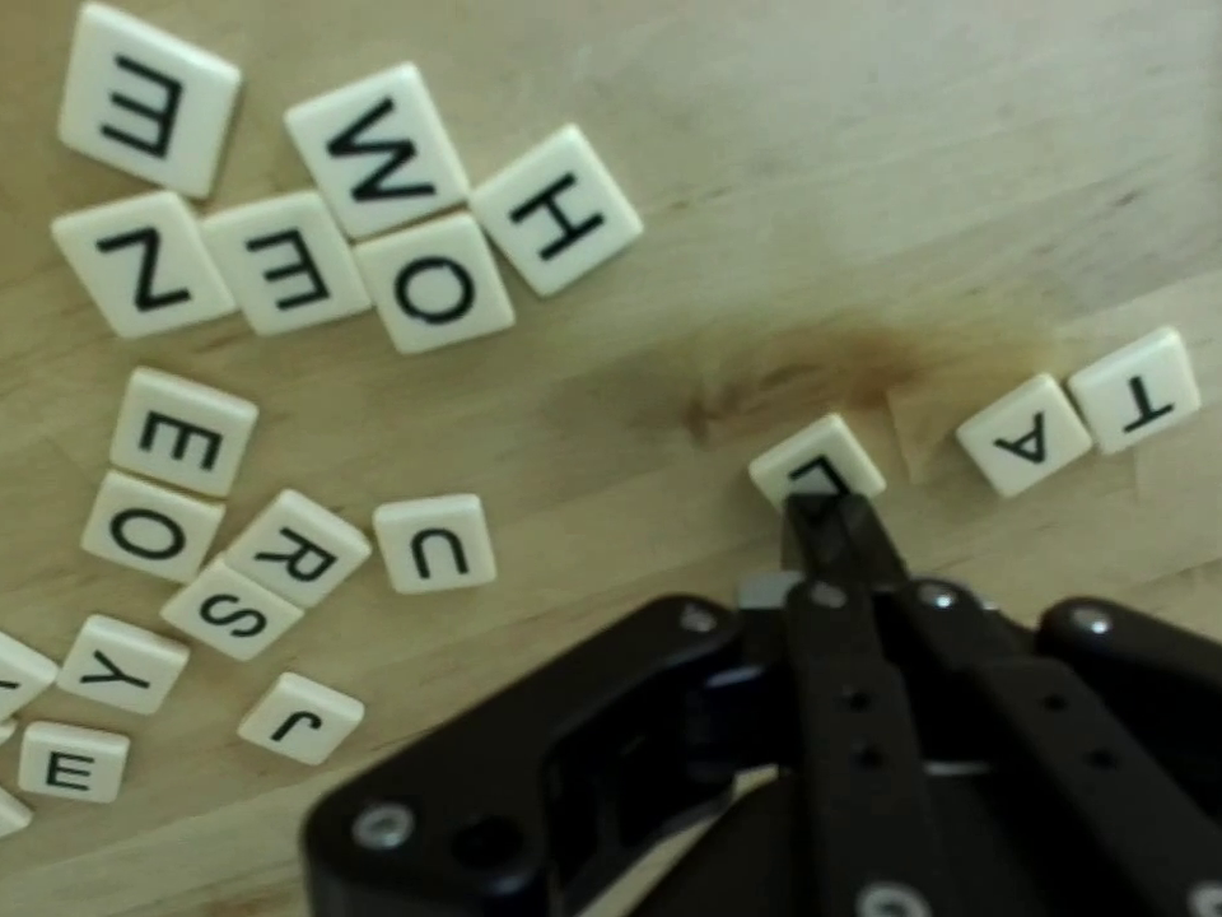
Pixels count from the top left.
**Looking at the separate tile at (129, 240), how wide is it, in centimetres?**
1.9 centimetres

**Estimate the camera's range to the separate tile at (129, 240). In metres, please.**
0.129 metres

